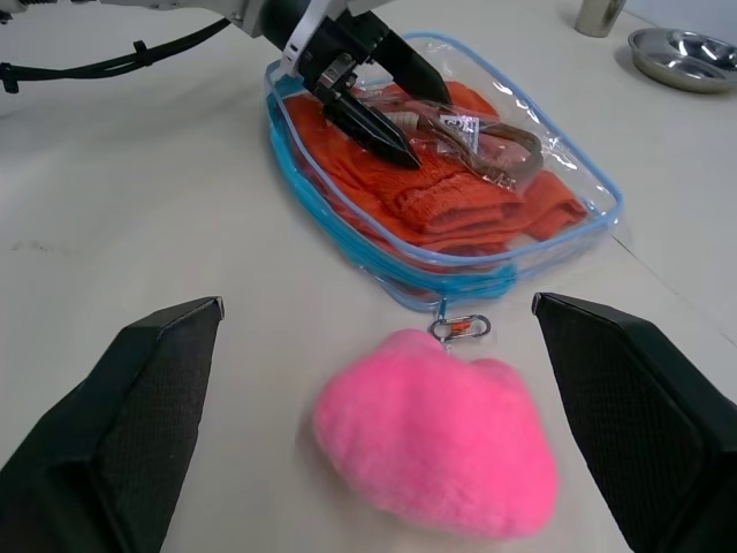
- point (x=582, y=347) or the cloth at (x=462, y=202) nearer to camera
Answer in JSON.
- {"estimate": "point (x=582, y=347)"}
